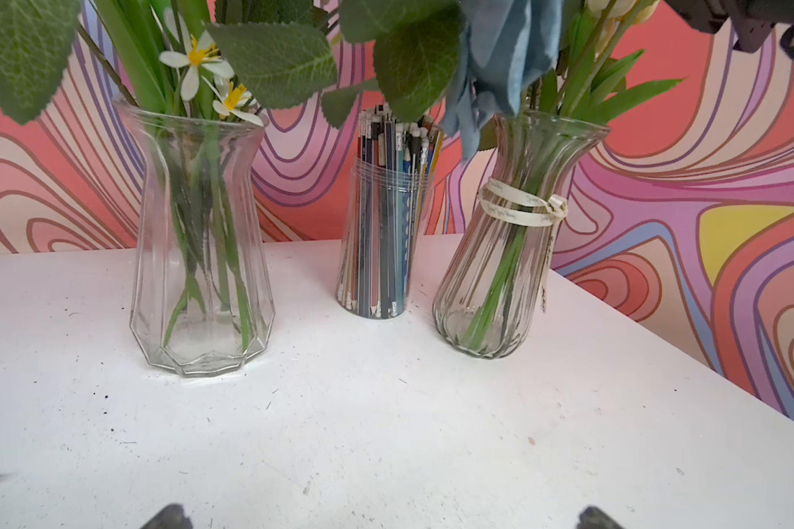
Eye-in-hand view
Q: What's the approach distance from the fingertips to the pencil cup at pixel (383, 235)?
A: 31 cm.
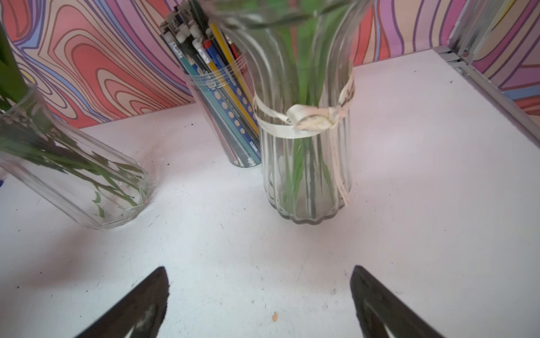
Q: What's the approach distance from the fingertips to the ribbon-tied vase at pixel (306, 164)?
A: 8 cm.
